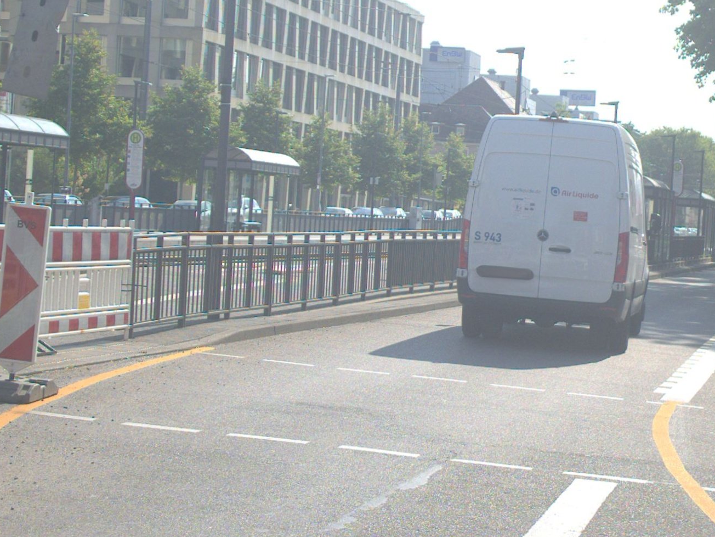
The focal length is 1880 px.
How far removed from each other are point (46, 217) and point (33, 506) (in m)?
3.92

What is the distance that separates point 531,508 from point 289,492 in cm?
128

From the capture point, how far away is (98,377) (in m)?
14.2

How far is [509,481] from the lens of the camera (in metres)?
10.5

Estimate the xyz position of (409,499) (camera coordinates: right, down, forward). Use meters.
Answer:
(0.27, 1.18, 9.68)

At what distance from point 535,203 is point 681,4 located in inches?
1306

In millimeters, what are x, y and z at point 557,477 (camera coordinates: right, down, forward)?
(1166, 1206, 10909)

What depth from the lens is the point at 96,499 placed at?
9.10 metres

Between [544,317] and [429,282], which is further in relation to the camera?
[429,282]

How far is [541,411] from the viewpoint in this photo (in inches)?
571

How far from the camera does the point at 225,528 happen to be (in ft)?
28.2

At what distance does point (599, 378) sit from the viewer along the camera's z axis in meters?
17.9

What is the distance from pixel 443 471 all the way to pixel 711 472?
1.90m

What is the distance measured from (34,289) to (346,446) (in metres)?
2.52

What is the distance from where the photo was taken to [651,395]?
17.0 meters

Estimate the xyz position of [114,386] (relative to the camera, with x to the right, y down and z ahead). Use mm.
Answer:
(-1760, 847, 13682)

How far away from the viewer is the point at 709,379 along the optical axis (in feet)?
61.9

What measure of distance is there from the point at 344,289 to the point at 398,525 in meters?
15.3

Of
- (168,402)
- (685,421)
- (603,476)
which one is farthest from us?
(685,421)

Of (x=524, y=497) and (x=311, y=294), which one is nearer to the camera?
(x=524, y=497)

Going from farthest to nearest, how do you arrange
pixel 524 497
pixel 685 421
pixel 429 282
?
pixel 429 282, pixel 685 421, pixel 524 497

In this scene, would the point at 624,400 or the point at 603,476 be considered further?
the point at 624,400

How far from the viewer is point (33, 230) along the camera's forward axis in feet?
40.9
